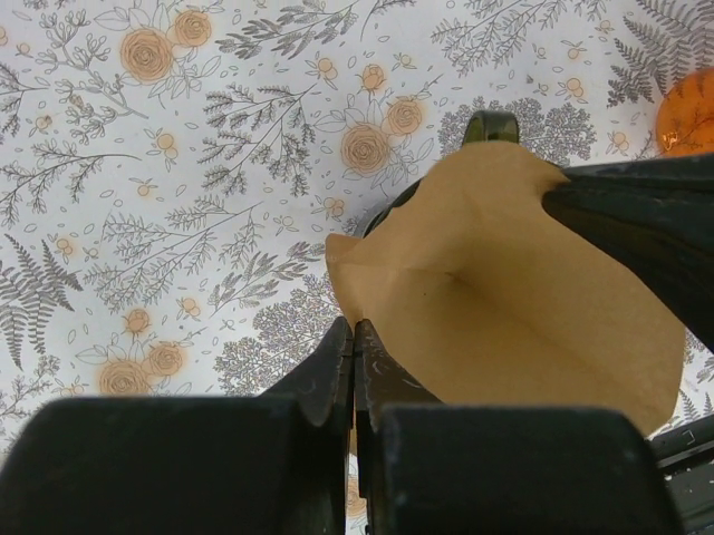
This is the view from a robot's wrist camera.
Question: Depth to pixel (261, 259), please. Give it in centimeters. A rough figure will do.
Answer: Roughly 36cm from the viewpoint.

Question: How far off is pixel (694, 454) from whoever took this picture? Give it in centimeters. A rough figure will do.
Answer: About 40cm from the camera.

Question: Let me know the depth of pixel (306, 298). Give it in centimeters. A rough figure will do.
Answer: Estimated at 36cm.

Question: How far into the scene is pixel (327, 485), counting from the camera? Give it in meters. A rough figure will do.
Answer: Approximately 0.06m.

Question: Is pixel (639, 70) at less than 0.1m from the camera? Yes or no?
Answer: no

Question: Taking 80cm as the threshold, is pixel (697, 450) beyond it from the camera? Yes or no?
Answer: no

